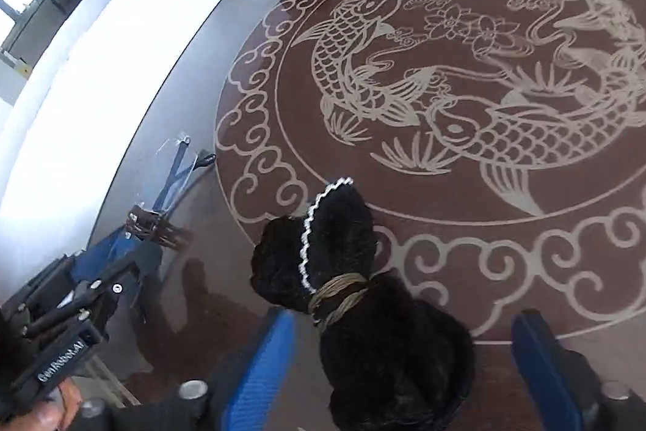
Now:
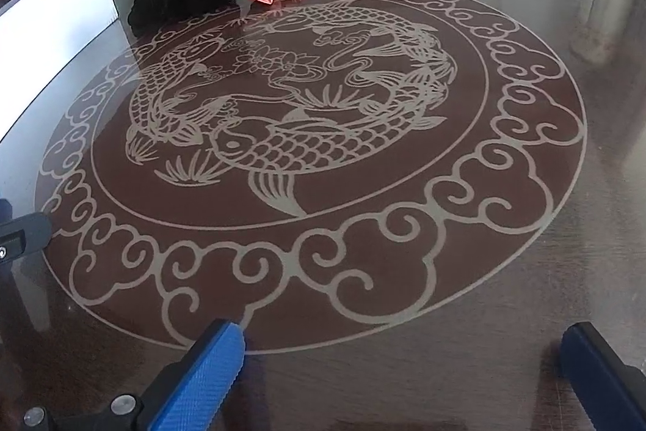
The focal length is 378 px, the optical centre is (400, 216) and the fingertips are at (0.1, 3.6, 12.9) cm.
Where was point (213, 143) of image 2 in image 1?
[432, 126]
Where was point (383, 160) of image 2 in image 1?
[606, 159]
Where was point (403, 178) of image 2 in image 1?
[624, 181]
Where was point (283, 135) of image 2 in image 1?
[507, 122]
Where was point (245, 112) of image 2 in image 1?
[458, 90]
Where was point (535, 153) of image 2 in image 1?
out of view
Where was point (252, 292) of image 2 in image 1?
[499, 288]
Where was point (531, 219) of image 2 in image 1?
out of view
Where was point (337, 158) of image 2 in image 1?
[565, 153]
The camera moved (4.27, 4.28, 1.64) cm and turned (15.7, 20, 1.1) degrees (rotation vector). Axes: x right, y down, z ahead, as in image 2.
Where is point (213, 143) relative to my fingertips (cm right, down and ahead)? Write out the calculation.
In image 1: (432, 126)
Lens distortion: large, but it has little effect on this depth
Without the rotation = (432, 126) rotated by (-15.7, -20, -1.1) degrees = (297, 232)
Disparity in y = 232 - 143 = 89 px
Pixels from centre = 232 - 216 = 16 px
Depth = (focal length × move down - pixels from centre × move ahead) / disparity = (378 × 4.28 - 16 × 1.64) / 89 = (1617.84 - 26.24) / 89 = 1591.6 / 89 = 17.9 cm
Right of the camera ≈ -9.8 cm
Down from the camera ≈ -3.8 cm
Offset = (right, down, depth) - fingertips = (-9.8, -3.8, 17.9) - (0.1, 3.6, 12.9) = (-9.9, -7.4, 5.0) cm
Is that point where the fingertips would close? no
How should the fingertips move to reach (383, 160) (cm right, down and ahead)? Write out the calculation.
In image 1: (606, 159)
Lens distortion: large, but it has little effect on this depth
Without the rotation = (606, 159) rotated by (-15.7, -20, -1.1) degrees = (456, 262)
Disparity in y = 262 - 160 = 102 px
Pixels from centre = 262 - 216 = 46 px
Depth = (focal length × move down - pixels from centre × move ahead) / disparity = (378 × 4.28 - 46 × 1.64) / 102 = (1617.84 - 75.44) / 102 = 1542.4 / 102 = 15.1 cm
Right of the camera = (x - centre x) × depth / focal length = (383 - 400) × 15.1 / 378 = -0.7 cm
Down from the camera = (y - centre y) × depth / focal length = (160 - 216) × 15.1 / 378 = -2.2 cm
Offset = (right, down, depth) - fingertips = (-0.7, -2.2, 15.1) - (0.1, 3.6, 12.9) = (-0.8, -5.8, 2.2) cm
Is that point where the fingertips would close? no
